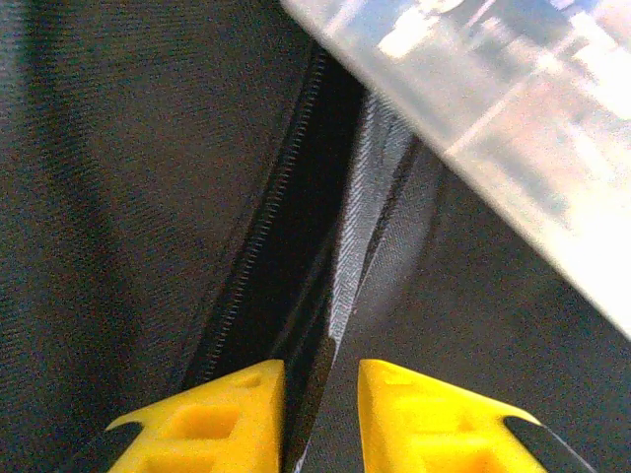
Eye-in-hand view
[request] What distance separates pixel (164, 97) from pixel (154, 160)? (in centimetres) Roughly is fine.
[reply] 2 cm.
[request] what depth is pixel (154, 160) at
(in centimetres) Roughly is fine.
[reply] 11 cm.
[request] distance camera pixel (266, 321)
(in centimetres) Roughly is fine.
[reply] 12 cm.
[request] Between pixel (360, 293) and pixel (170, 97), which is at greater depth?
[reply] Pixel (360, 293).
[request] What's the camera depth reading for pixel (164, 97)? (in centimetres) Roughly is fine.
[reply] 11 cm.
